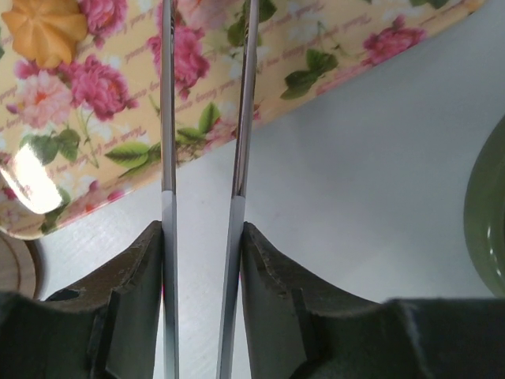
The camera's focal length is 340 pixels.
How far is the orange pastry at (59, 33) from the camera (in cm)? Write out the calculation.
True size ≈ 3.9 cm
Opposite edges: (11, 33), (87, 33)
Apparent size = 87 - 11 = 76 px
Depth = focal length × true size / apparent size = 340 × 3.9 / 76 = 17.4 cm
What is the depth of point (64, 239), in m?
0.212
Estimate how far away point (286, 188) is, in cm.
20.1
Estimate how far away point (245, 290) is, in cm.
11.7
